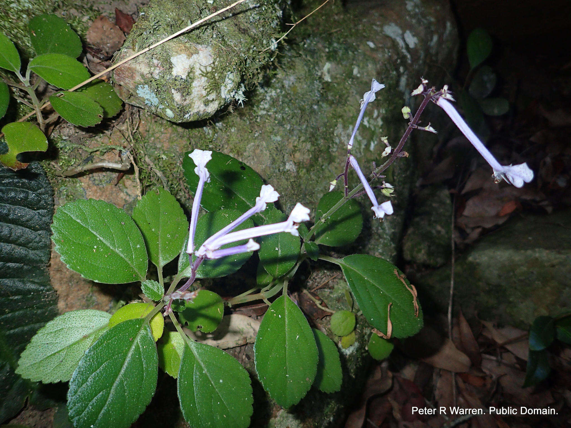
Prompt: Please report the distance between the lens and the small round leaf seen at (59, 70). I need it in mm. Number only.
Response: 130

